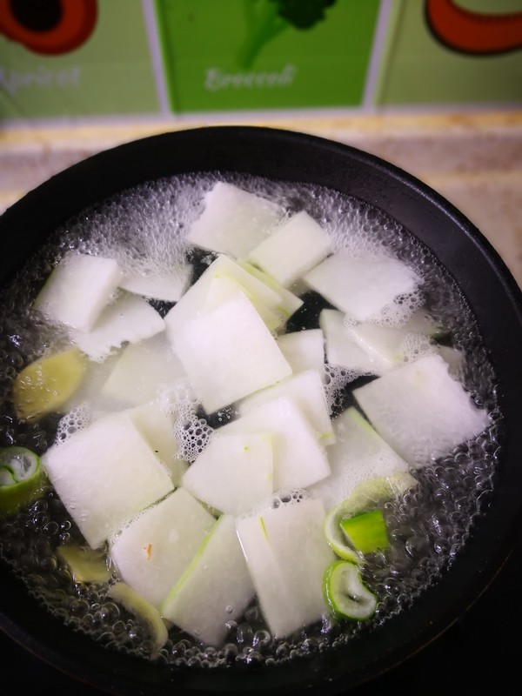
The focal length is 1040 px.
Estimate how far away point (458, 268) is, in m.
0.424
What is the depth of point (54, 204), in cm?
42.4
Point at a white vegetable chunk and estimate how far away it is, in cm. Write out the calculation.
Location: (287, 563)
Edges: (284, 504), (291, 634)
Size in the image = √((291 - 284)² + (634 - 504)²) = 130 px
Actual size ≈ 4.7 cm
Distance from the camera = focal length × actual size / size in the image = 1040 × 4.7 / 130 = 37.6 cm
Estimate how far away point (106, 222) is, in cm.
44.7
